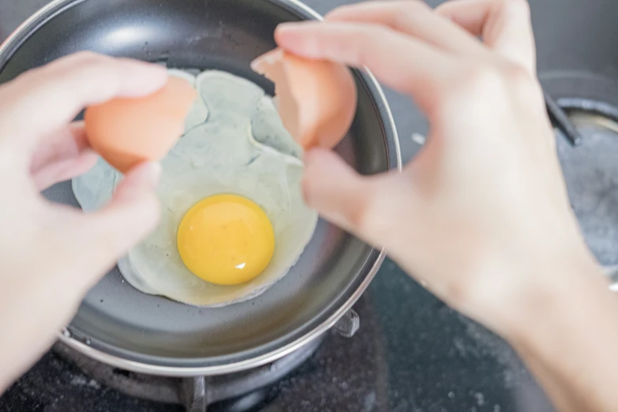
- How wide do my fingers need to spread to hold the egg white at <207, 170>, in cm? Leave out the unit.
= 10.4
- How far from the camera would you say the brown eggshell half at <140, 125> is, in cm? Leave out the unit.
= 27.5
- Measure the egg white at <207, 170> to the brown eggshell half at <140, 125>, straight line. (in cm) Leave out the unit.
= 9.0
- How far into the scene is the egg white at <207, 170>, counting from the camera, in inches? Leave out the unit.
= 14.3
